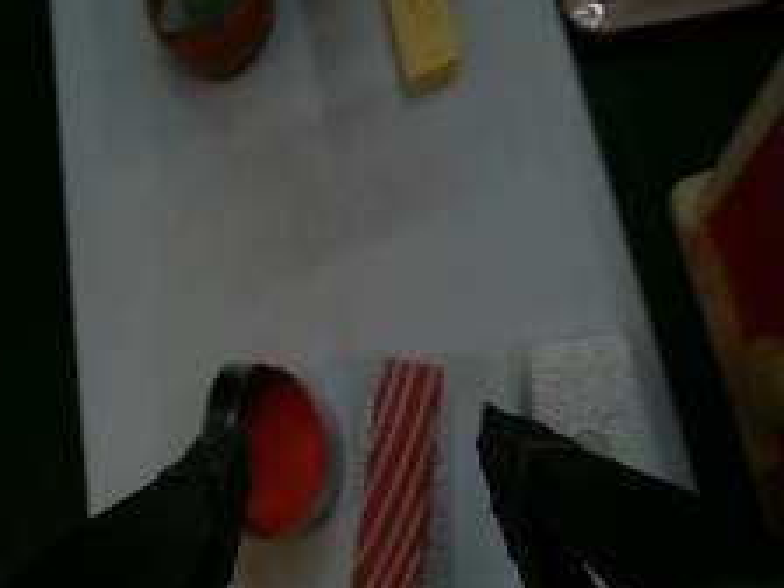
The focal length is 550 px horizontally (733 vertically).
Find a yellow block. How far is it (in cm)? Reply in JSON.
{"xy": [418, 1], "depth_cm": 25.0}
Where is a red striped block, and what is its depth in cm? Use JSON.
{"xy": [407, 491], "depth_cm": 19.5}
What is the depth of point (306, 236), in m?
0.256
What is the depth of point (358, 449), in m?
0.232
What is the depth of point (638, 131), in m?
0.225
